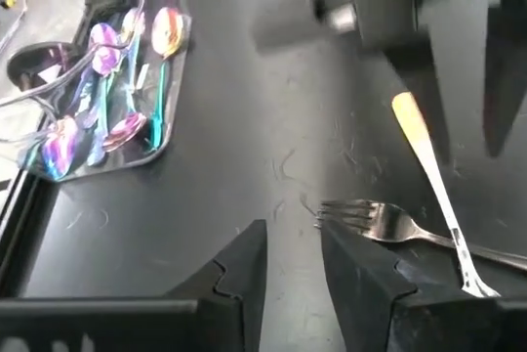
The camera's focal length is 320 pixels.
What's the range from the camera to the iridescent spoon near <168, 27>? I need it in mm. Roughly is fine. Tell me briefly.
Roughly 351 mm from the viewpoint.

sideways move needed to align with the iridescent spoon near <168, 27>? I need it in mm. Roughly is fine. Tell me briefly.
Roughly 120 mm left.

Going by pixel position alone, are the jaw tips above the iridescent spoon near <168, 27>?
No.

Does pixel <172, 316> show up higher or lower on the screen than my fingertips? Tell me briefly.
Pixel <172, 316> is lower in the picture.

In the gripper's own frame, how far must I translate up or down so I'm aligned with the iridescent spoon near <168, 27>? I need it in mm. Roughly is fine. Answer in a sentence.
It's 94 mm up in the gripper's frame.

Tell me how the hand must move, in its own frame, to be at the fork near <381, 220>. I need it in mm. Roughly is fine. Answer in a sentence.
Go 62 mm right, 36 mm down and 80 mm forward.

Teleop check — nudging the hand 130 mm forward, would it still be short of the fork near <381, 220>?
no

